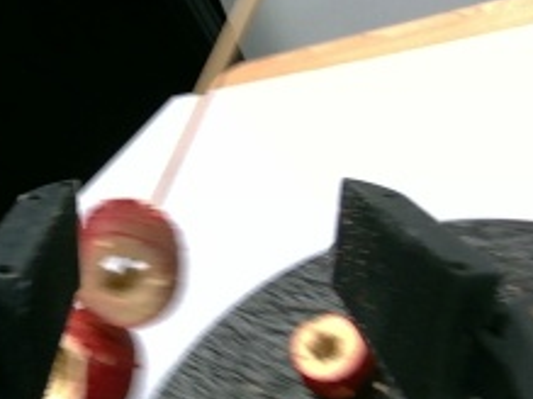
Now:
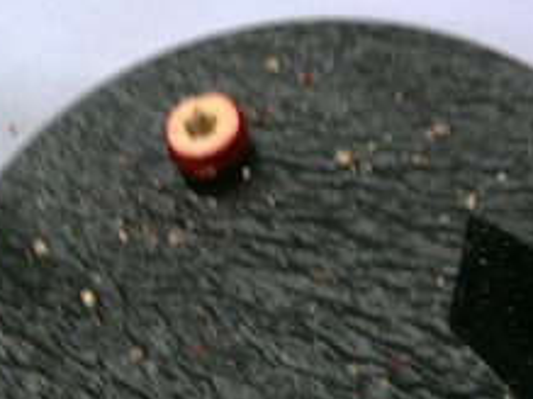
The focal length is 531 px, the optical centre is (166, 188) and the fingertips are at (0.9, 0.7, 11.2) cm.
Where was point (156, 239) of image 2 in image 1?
out of view
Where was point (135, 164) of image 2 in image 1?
[267, 392]
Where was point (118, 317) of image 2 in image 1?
out of view
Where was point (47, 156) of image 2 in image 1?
[183, 396]
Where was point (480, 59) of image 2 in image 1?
out of view
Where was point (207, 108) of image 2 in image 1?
[327, 329]
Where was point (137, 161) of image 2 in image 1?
[269, 389]
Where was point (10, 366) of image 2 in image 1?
out of view
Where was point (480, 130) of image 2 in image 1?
out of view
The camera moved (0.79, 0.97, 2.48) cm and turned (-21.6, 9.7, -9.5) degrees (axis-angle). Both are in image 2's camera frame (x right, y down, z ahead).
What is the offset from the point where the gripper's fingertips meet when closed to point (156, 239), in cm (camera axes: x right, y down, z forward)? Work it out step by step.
In image 1: out of view, so can't triangulate
Depth by eye: about 18.1 cm
Right of the camera = (x - centre x) * depth / focal length = (156 - 166) * 18.1 / 531 = -0.3 cm
Down from the camera = (y - centre y) * depth / focal length = (239 - 188) * 18.1 / 531 = 1.7 cm
From the fingertips = (right, down, depth) - fingertips = (-0.3, 1.7, 18.1) - (0.9, 0.7, 11.2) = (-1.2, 1.0, 6.9) cm
If I closed now, would that point be between the fingertips? no
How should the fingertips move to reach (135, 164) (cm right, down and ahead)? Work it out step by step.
In image 1: (267, 392)
Lens distortion: small, but the parallax is too slight for a reliable depth
Depth by eye: about 20.4 cm
Right of the camera = (x - centre x) * depth / focal length = (135 - 166) * 20.4 / 531 = -1.2 cm
Down from the camera = (y - centre y) * depth / focal length = (164 - 188) * 20.4 / 531 = -0.9 cm
From the fingertips = (right, down, depth) - fingertips = (-1.2, -0.9, 20.4) - (0.9, 0.7, 11.2) = (-2.1, -1.6, 9.2) cm
If I closed now, would that point be between the fingertips? no
